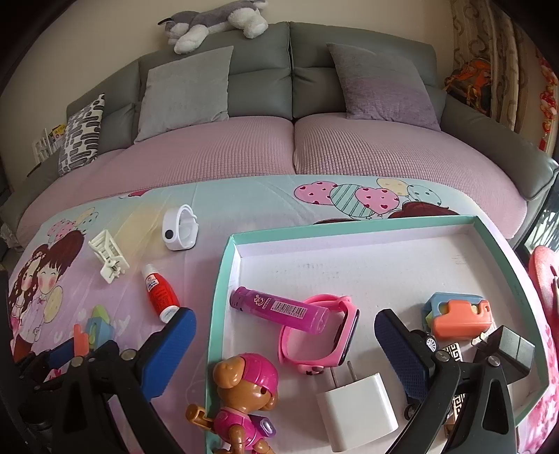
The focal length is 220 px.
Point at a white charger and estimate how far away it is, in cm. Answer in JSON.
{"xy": [358, 412], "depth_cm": 8.9}
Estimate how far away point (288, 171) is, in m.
0.408
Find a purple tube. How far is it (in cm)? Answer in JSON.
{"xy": [296, 314], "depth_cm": 13.5}
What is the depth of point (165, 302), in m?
0.160
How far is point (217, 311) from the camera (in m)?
0.146
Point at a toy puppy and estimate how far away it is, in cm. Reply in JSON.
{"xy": [245, 379], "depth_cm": 10.2}
